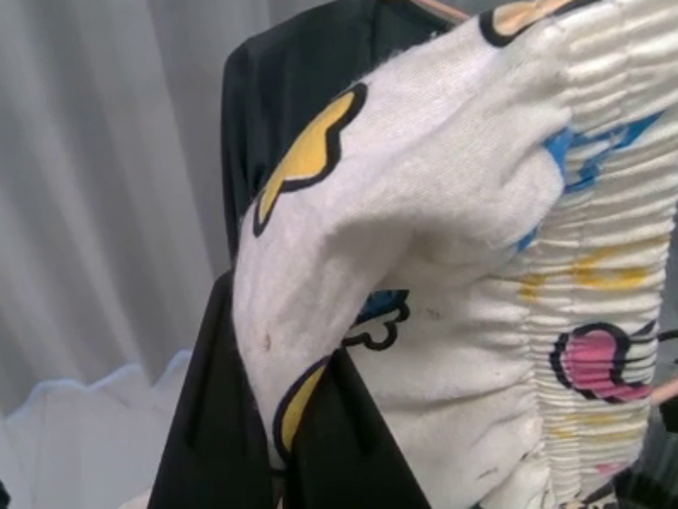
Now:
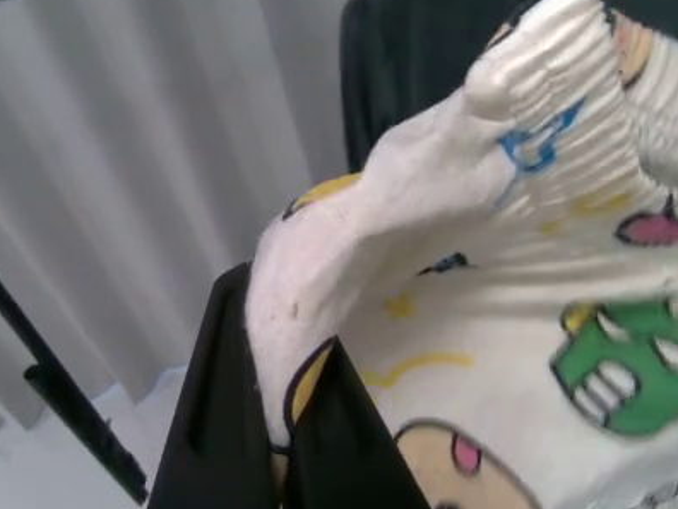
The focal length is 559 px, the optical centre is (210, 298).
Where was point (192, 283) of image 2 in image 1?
[71, 293]
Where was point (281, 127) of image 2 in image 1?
[169, 153]
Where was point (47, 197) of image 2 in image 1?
out of view
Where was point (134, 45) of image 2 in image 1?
[26, 55]
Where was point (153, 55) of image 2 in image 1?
[45, 68]
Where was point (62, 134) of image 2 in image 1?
out of view
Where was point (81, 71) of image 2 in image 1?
out of view
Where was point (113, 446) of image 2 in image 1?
out of view
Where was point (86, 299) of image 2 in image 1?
out of view
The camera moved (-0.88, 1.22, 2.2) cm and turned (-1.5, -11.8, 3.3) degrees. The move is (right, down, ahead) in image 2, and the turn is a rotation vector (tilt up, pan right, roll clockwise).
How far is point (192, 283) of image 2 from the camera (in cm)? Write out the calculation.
Same point in image 1: (71, 293)
Lens distortion: small
Corrected for the turn = (71, 293) rotated by (1.5, 11.8, -3.3) degrees = (188, 283)
Shift in x = 188 - 192 = -4 px, too small to triangulate
Depth by eye ≈ 141.8 cm
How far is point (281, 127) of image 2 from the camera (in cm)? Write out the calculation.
Same point in image 1: (169, 153)
Lens distortion: small
Corrected for the turn = (169, 153) rotated by (1.5, 11.8, -3.3) degrees = (276, 136)
Shift in y = 136 - 127 = 9 px, too small to triangulate
Depth by eye ≈ 113.7 cm
